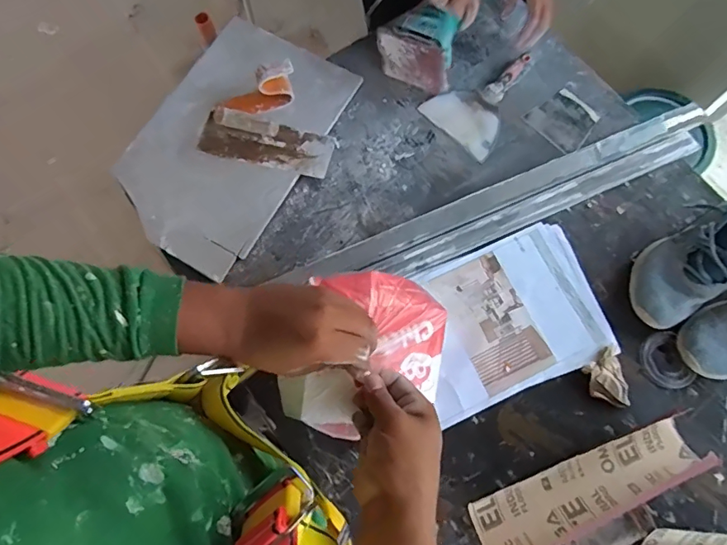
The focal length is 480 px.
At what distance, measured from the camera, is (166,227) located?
0.753 metres

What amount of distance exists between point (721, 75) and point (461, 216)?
1115 millimetres

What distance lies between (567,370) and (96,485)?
0.594m

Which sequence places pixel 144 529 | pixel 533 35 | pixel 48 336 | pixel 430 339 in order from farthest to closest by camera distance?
pixel 533 35
pixel 430 339
pixel 48 336
pixel 144 529

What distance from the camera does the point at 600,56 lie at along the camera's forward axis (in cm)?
155.0

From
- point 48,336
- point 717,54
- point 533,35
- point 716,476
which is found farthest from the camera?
point 717,54

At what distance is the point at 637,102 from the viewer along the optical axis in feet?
4.299

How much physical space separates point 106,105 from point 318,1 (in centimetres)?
83.5

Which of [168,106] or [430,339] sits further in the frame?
[168,106]

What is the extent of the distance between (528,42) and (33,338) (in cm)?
78.0

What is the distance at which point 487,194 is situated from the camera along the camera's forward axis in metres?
0.753

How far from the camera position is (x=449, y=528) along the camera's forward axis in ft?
2.058

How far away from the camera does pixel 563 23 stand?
1.576m

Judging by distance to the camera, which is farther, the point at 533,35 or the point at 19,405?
the point at 533,35

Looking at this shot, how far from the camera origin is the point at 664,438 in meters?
0.643

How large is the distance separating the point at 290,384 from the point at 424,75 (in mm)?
548

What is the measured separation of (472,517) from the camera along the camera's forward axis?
61.6cm

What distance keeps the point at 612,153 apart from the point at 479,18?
0.343 m

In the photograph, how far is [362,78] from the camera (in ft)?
2.678

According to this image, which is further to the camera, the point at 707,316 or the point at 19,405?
the point at 707,316

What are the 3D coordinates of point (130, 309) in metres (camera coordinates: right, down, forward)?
(-0.183, 0.029, 0.373)

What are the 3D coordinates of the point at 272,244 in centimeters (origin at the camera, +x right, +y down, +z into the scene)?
(-14.2, -4.4, 74.3)

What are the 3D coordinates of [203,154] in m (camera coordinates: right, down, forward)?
(-0.260, -0.193, 0.773)
